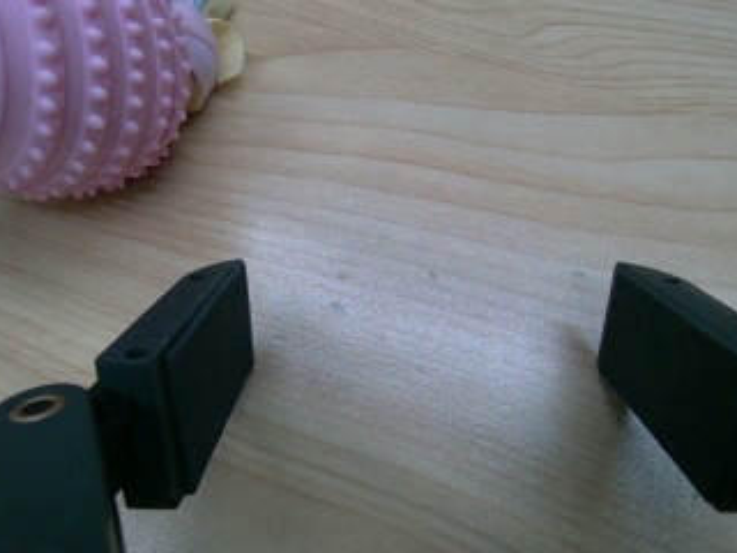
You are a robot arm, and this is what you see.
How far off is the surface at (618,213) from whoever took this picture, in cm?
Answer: around 11.7 cm
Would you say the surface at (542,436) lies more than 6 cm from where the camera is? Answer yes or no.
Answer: yes
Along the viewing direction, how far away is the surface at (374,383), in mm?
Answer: around 100 mm
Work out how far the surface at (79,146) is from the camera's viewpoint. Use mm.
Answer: around 95 mm
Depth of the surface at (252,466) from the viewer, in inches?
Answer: around 3.7 in
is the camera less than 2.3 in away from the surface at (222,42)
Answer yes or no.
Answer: no
